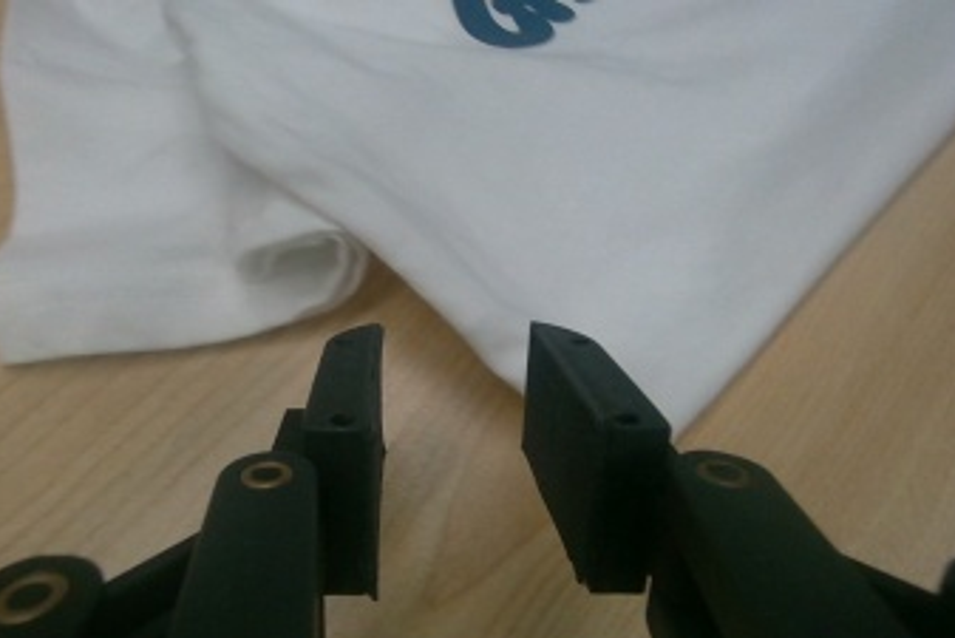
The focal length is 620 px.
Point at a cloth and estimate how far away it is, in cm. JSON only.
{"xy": [610, 165], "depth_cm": 16.5}
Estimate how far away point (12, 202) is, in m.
0.160
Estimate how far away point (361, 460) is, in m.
0.075
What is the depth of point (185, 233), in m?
0.156
